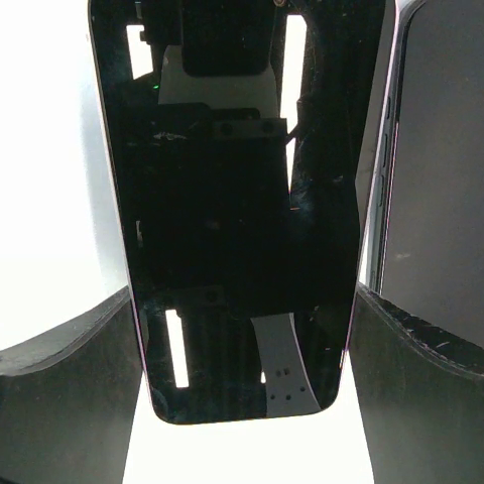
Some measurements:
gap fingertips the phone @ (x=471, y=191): 9 cm
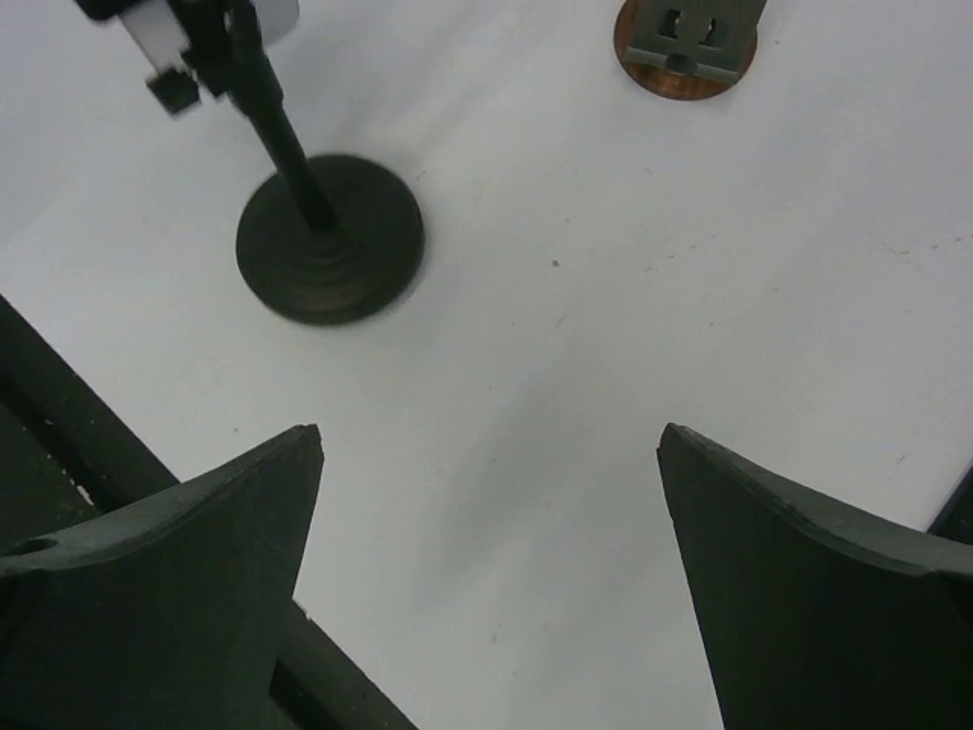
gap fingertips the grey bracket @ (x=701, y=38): 32 cm
